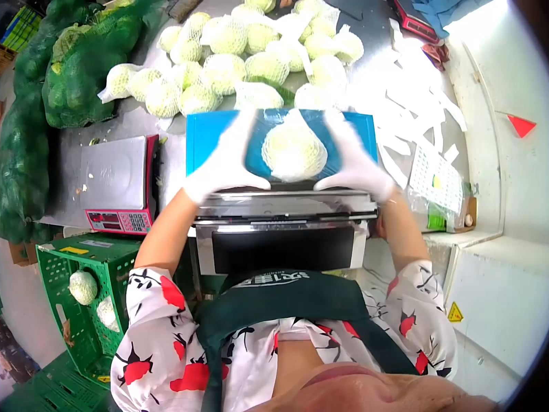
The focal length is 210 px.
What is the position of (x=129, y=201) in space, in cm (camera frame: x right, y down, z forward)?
(-41.7, -1.2, 50.6)

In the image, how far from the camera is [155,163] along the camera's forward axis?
1.981 feet

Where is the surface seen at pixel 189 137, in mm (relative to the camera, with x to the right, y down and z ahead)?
(-201, -165, 459)

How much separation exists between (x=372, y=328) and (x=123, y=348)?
0.30 metres

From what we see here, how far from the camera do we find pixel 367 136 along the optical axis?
49.0 centimetres

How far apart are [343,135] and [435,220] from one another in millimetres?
642

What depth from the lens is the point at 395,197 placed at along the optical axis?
13.64 inches

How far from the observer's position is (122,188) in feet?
1.65

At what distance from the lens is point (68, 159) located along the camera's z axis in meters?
0.56

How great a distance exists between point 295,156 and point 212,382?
362 millimetres

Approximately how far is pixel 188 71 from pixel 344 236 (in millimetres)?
670

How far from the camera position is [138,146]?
1.649 ft

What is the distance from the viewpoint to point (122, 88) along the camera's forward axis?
0.51m

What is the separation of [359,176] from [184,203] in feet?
1.00

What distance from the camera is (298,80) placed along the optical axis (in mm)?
637

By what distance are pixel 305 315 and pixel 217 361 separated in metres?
0.12

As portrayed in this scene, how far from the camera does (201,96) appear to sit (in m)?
0.51

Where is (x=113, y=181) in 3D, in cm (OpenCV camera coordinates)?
(-48.1, -7.6, 49.7)
